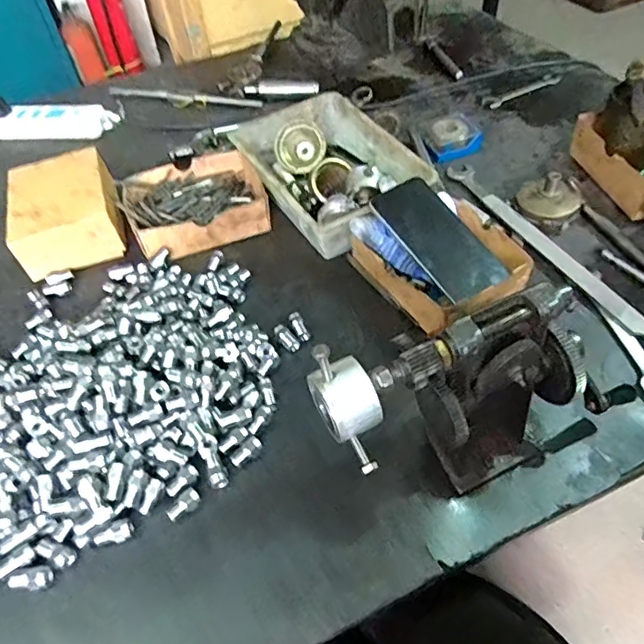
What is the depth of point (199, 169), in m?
0.670
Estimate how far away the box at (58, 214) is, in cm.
68.6
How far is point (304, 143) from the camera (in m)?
0.661
